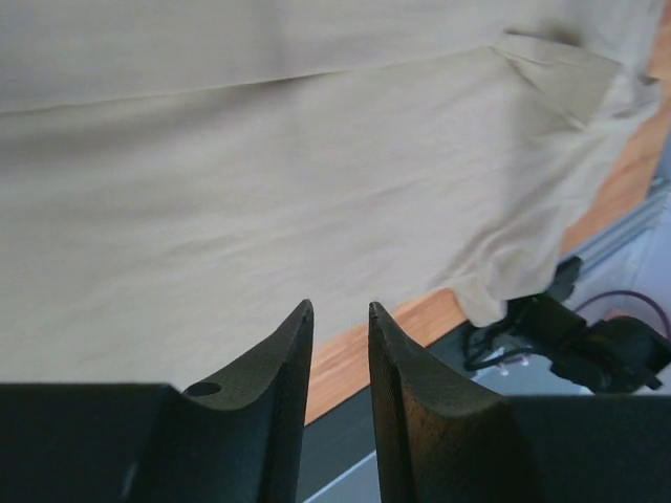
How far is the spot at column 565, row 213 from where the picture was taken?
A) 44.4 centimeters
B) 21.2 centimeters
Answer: A)
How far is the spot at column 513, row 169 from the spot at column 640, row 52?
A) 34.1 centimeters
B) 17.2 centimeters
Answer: B)
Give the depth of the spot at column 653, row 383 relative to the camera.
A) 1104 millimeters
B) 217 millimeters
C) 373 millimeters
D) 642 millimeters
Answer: C)
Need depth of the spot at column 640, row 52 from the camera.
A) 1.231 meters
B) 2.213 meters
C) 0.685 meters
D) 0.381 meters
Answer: D)
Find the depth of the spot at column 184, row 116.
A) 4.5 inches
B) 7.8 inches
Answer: B)
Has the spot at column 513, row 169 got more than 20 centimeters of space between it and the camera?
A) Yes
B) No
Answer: A)
